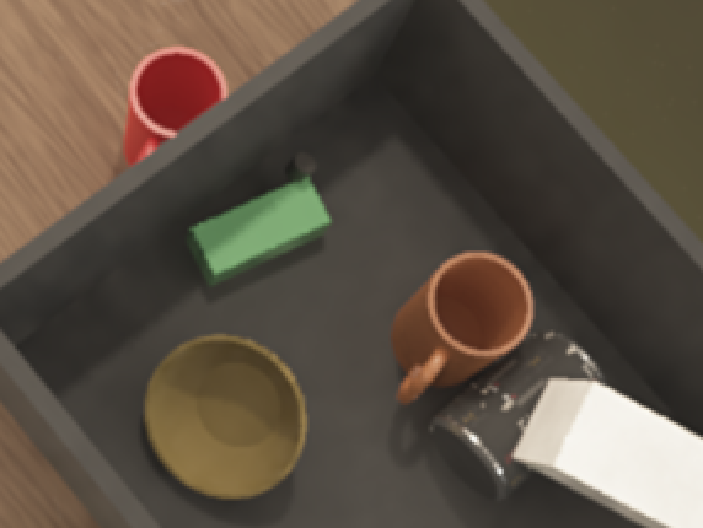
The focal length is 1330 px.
- From this vantage point, how far off is the mug at pixel <468, 313>? I need it in centimeters. No need to be exact.
- approximately 102 cm
- What's the z-distance of pixel <303, 482> from the camera? I need it in centimeters. No need to be exact.
- approximately 96 cm
- Tell me how far into the scene the block at pixel <259, 232> sits, measured from the camera. I need it in centimeters. No need to be exact.
- approximately 97 cm
